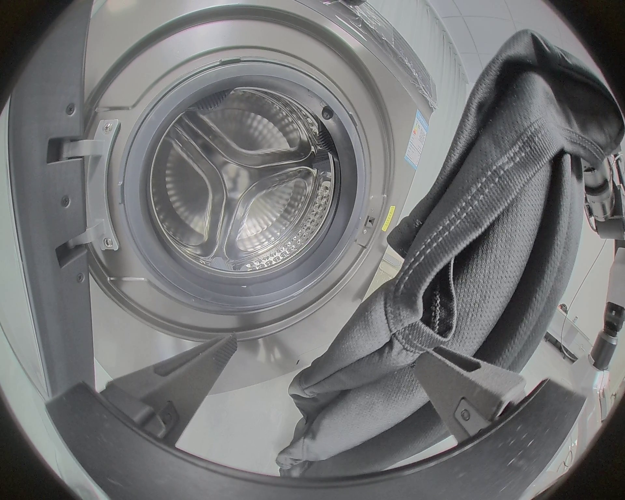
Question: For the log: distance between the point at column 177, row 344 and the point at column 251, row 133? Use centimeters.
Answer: 46.9 centimeters.

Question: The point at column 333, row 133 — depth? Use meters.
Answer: 0.215 meters.

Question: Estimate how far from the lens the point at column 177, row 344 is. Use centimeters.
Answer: 19.0 centimeters.

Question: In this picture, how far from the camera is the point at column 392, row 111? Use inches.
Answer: 8.3 inches.

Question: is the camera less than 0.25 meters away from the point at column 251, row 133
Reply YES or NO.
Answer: NO.

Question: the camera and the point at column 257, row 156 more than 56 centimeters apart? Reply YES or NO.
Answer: NO.

